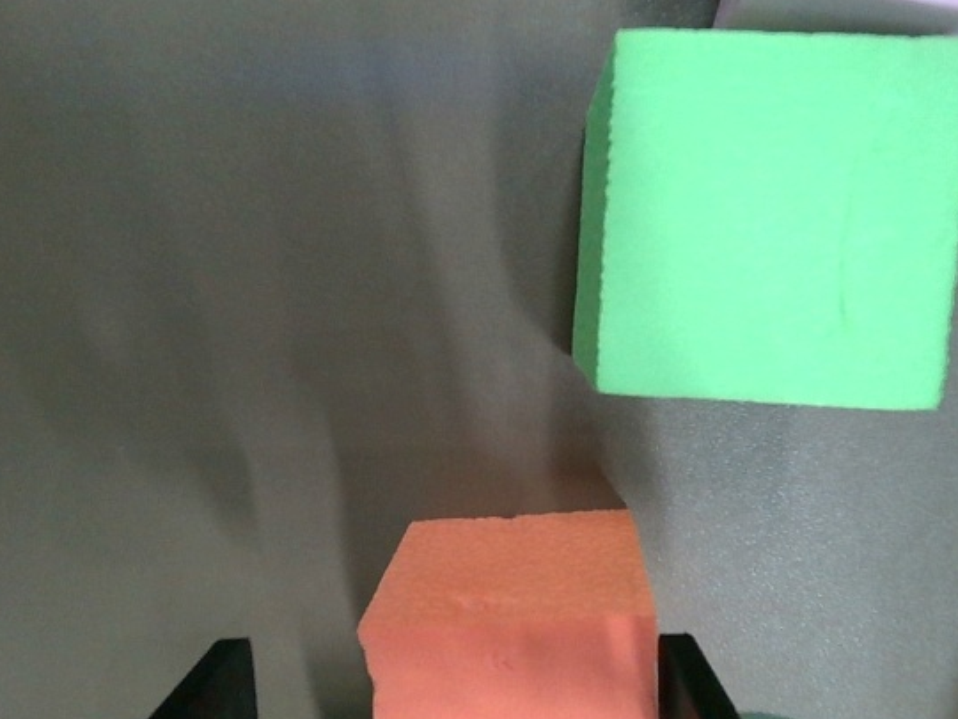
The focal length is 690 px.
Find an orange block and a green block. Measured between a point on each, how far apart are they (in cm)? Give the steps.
Orange block: pixel (508, 629), depth ≈ 13.0 cm
Green block: pixel (776, 181), depth ≈ 11.2 cm
Difference in the image plane ≈ 9.1 cm
Depth difference = 13.0 − 11.2 = 1.8 cm
Total distance = √(difference in the image plane² + depth difference²) = √(9.1² + 1.8²) = 9.3 cm
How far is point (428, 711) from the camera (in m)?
0.13
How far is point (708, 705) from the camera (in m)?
0.12
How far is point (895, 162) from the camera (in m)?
0.11
